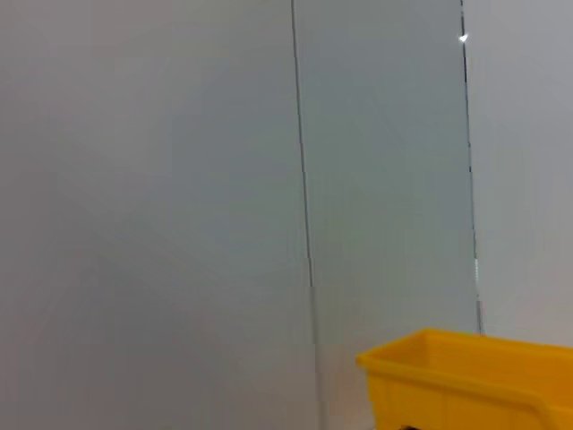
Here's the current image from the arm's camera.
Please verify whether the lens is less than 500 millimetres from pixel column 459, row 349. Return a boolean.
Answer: false
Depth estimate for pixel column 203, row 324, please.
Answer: Close to 488 millimetres.
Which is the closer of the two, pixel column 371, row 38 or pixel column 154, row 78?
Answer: It looks like pixel column 154, row 78 is nearer.
